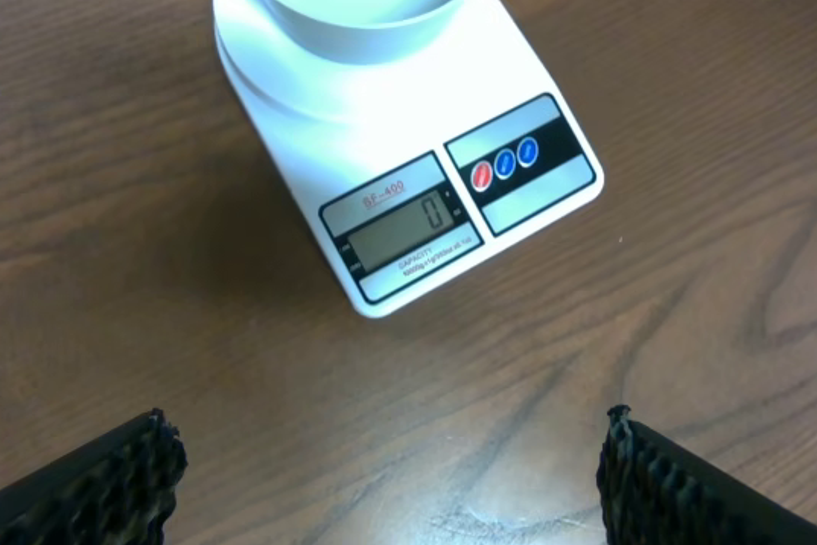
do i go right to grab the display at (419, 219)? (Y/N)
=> Y.
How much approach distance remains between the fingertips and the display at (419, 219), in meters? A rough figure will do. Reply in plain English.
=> The axial distance from the jaws to the display at (419, 219) is 0.17 meters.
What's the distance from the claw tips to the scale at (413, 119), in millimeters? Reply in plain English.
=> From the fingertips, the distance to the scale at (413, 119) comes to 195 millimeters.
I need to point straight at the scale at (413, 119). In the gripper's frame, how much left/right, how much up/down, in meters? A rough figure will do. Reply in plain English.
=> The in-plane displacement from the gripper axis to the scale at (413, 119) amounts to 0.01 meters to the right and 0.03 meters up.
